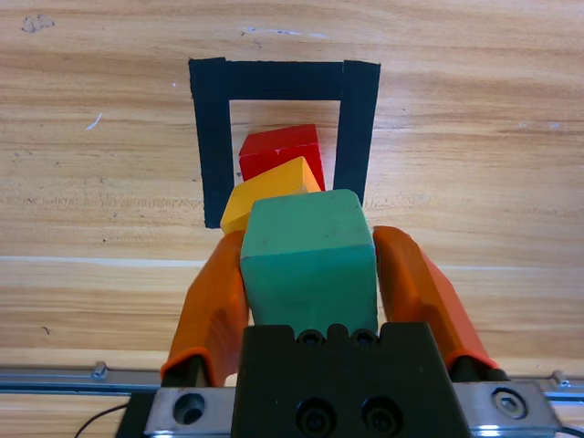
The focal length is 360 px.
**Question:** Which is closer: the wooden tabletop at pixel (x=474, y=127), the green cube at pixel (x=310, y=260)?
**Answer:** green cube

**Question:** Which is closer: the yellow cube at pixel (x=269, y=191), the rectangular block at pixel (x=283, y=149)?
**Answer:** yellow cube

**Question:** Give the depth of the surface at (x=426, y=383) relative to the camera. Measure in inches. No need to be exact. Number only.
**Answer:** 3

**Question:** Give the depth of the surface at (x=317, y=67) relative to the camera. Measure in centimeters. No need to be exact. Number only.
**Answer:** 19

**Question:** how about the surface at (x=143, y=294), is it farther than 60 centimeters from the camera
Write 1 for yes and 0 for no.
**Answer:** 0

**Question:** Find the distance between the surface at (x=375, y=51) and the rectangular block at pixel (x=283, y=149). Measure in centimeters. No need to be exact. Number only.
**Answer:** 7

